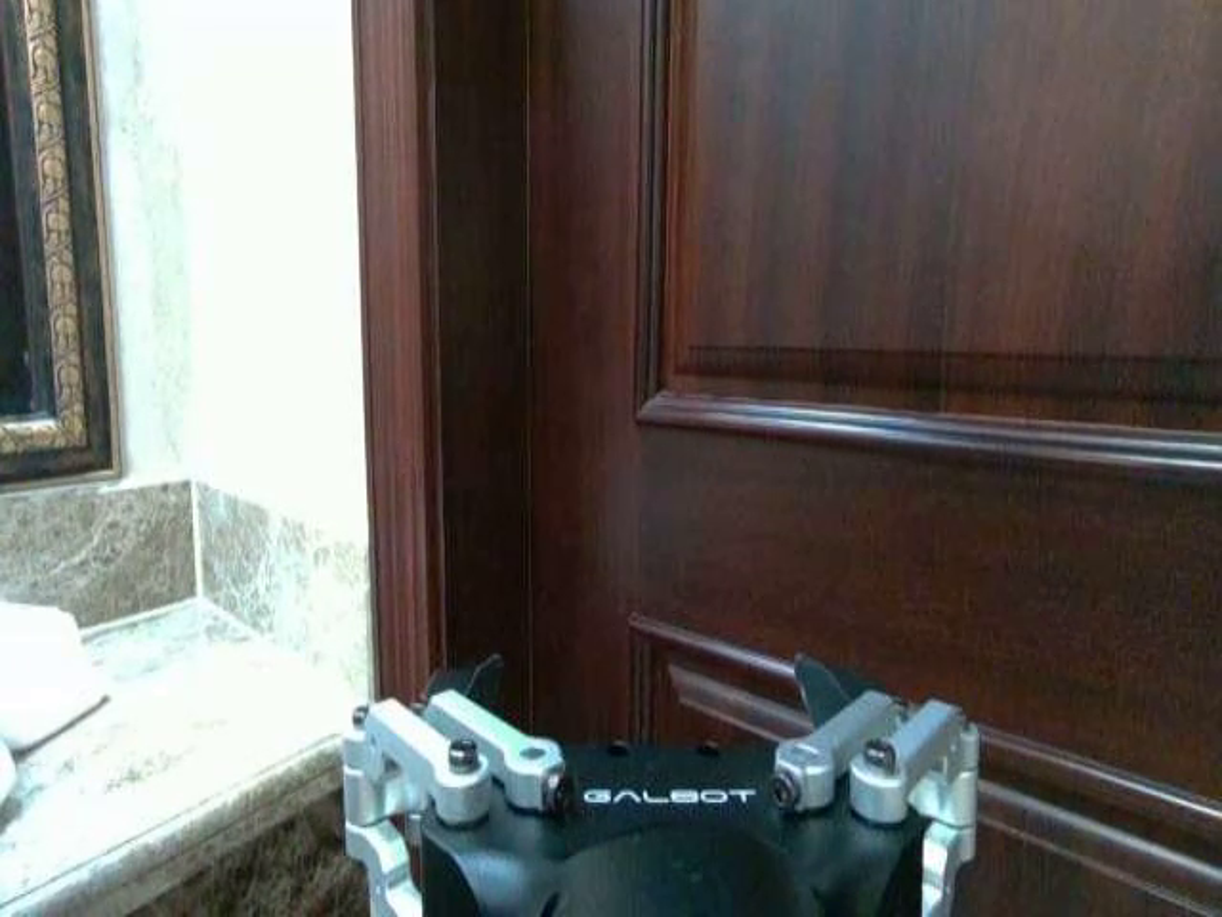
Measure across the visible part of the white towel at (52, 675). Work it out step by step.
Actual size ~ 10.2 cm
Opposite edges: (52, 608), (52, 734)
Size in the image = 734 - 608 = 126 px
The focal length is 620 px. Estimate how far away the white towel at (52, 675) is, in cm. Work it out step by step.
Distance from the camera = focal length * actual size / size in the image = 620 * 10.2 / 126 = 50.2 cm
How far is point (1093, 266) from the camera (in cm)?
31.3
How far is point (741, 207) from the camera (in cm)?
42.2
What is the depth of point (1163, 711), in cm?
30.8
